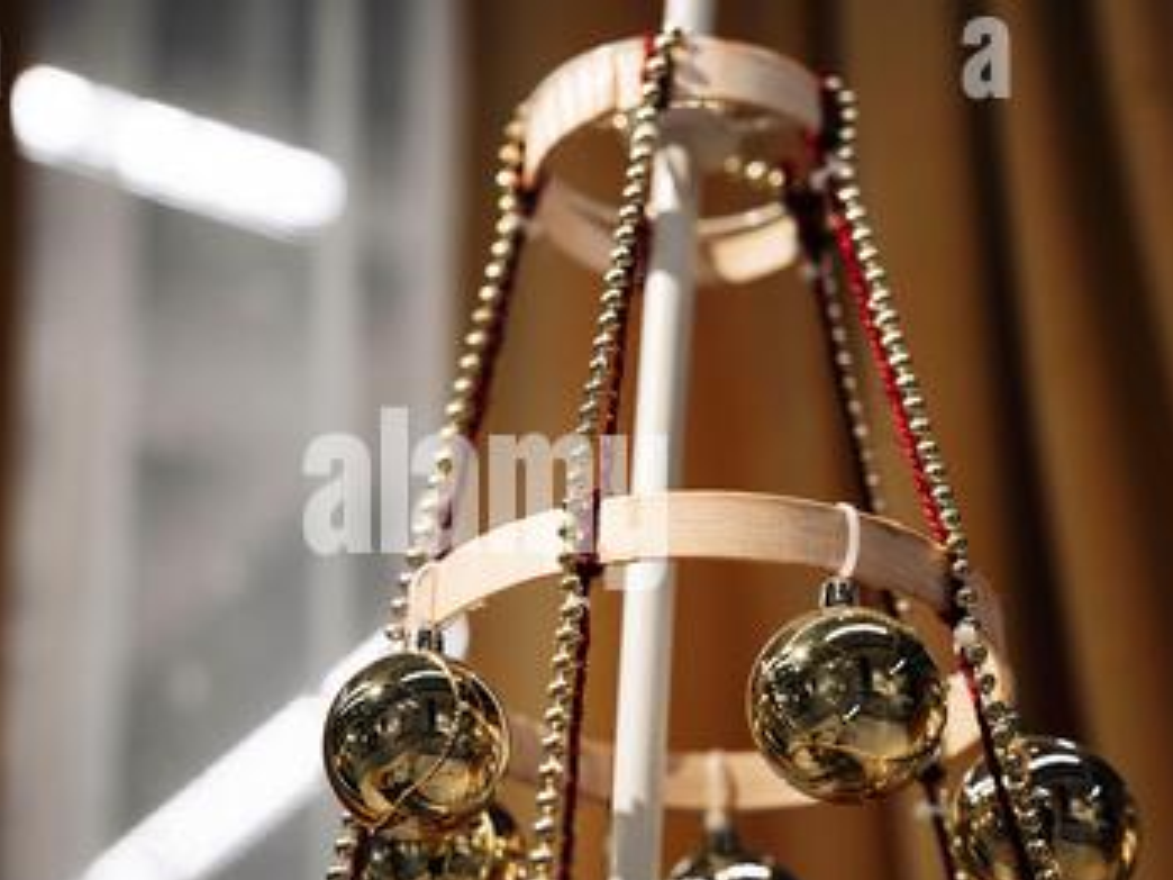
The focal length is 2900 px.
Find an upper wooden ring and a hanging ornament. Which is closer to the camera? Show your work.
Upper wooden ring: at (692, 85), depth ≈ 96.0 cm
Hanging ornament: at (847, 696), depth ≈ 86.0 cm
Compare the depths: 86.0 < 96.0
Answer: hanging ornament
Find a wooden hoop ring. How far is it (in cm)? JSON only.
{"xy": [692, 541], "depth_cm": 87.1}
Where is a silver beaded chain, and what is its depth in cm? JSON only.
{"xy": [578, 551], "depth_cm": 87.9}
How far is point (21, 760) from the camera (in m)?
1.275
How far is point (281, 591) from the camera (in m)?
1.299
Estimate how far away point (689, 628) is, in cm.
127.9
